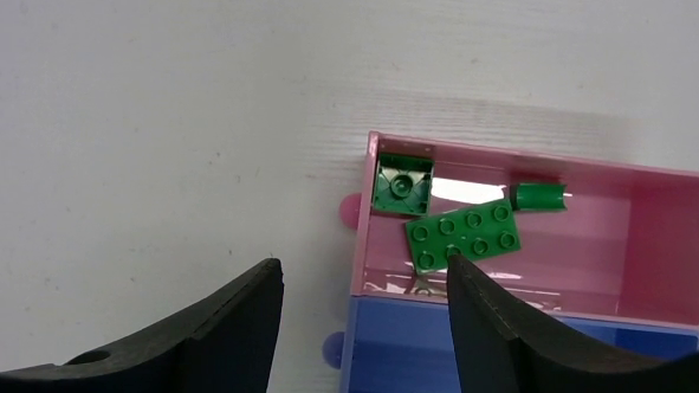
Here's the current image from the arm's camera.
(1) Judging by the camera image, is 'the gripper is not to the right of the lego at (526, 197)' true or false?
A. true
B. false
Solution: A
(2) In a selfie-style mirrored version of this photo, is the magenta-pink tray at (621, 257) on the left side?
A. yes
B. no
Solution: A
